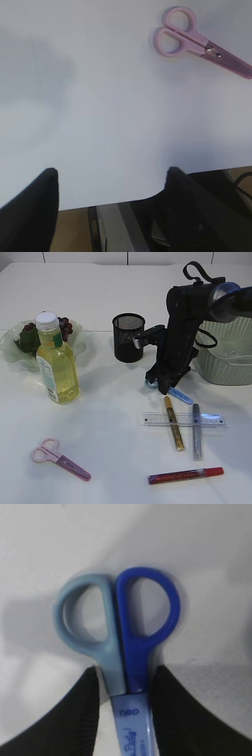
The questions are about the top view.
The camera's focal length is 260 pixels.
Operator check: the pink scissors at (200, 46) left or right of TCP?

right

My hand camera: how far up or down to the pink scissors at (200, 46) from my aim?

4.7 cm up

